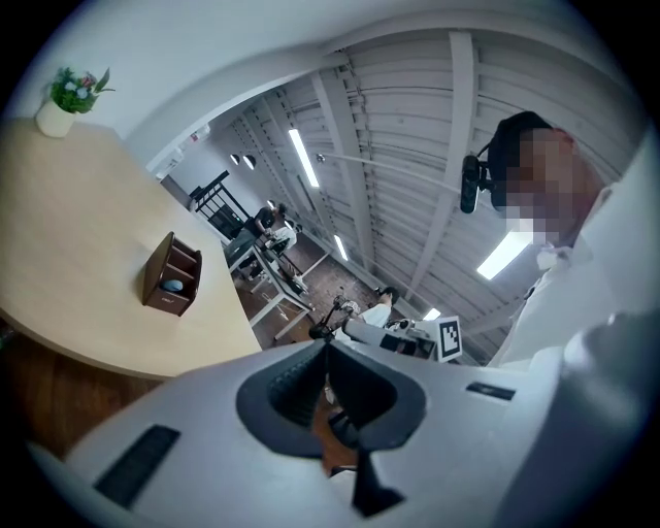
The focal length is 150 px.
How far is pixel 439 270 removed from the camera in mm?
2653

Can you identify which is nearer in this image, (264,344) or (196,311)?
(196,311)

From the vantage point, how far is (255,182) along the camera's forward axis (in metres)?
4.222

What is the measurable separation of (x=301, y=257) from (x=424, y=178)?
371.9cm

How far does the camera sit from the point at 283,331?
2.159 m

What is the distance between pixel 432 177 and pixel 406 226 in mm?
1115

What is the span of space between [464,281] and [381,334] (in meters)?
3.126

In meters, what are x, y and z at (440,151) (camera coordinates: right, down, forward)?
(1.185, -1.201, 1.229)

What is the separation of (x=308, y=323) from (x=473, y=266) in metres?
3.909

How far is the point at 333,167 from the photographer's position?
286.4 centimetres

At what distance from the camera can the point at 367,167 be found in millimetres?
2232

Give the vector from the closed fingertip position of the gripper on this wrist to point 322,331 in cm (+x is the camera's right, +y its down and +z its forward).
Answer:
(-12.5, 103.4, 224.3)

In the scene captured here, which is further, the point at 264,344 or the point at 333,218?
the point at 333,218

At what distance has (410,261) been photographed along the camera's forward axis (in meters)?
3.291

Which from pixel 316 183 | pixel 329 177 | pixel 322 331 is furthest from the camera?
pixel 329 177

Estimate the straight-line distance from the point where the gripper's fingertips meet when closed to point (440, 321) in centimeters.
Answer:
16.8

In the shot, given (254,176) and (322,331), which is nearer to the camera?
(322,331)

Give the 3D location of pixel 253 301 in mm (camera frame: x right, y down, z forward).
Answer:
(-1301, 652, 2451)

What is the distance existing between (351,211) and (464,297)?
10.417 feet

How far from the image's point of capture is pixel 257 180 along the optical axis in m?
4.235

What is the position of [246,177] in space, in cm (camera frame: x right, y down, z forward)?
(-258.9, -268.9, 417.9)

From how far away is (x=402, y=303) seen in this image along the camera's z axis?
13.717 feet

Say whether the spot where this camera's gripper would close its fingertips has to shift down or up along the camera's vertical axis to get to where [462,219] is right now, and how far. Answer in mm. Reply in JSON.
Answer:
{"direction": "up", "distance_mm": 618}

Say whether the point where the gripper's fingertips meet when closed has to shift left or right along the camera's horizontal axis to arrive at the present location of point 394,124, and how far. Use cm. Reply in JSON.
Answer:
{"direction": "right", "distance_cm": 74.4}

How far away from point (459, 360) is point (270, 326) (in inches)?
170.90

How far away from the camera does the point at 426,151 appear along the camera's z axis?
4.454 feet

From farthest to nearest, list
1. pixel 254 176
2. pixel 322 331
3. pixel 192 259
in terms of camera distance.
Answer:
pixel 254 176, pixel 322 331, pixel 192 259
